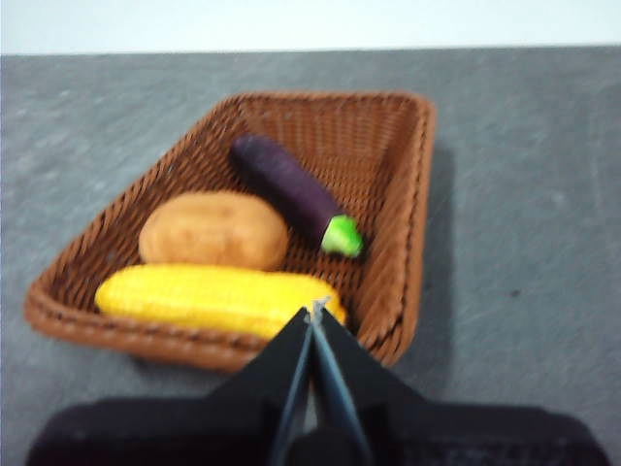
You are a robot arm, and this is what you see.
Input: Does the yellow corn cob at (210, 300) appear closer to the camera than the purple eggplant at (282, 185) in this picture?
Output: Yes
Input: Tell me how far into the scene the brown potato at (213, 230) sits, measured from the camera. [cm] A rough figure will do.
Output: I'd say 24cm.
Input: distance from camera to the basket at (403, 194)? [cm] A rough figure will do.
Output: That's 27cm.
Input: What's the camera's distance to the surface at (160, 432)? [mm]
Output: About 53mm.
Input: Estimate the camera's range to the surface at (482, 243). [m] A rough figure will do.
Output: The camera is 0.31m from the surface at (482, 243).
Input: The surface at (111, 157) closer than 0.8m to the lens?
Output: Yes
